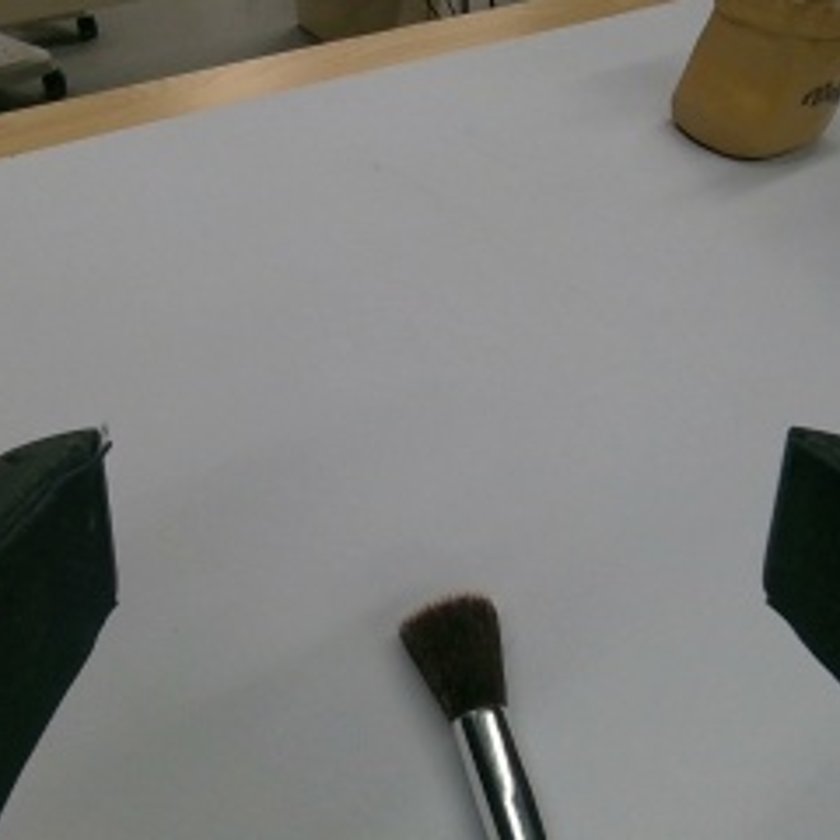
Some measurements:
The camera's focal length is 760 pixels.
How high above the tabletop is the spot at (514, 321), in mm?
0 millimetres
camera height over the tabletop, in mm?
189 millimetres
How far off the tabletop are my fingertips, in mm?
101 millimetres
